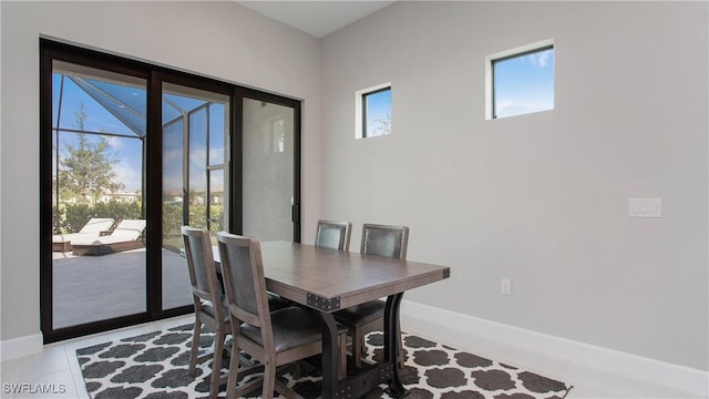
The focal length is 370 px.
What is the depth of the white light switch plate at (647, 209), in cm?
239.1
